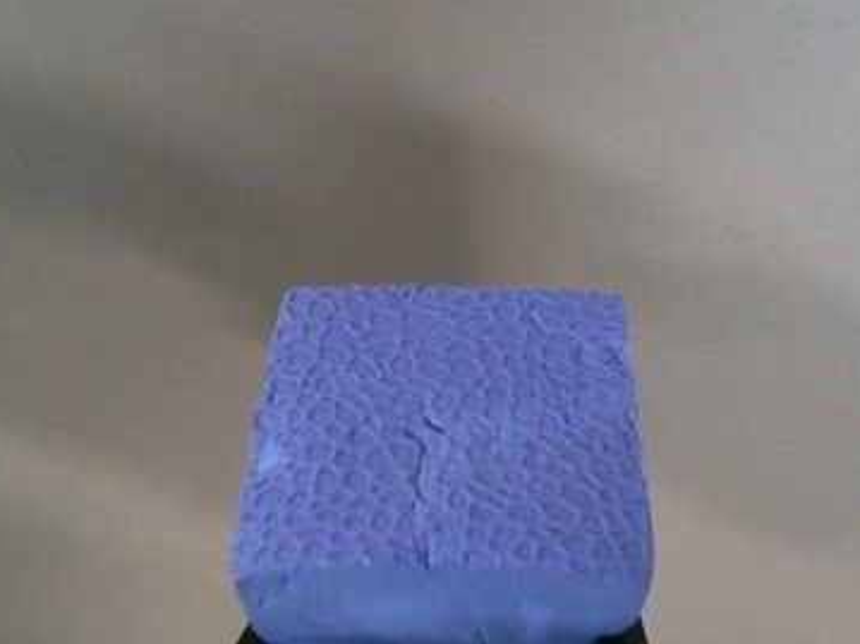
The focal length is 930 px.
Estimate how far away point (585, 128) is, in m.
0.234
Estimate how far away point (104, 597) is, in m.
0.340
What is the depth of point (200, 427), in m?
0.296
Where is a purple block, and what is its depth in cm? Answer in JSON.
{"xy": [446, 520], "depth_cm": 12.9}
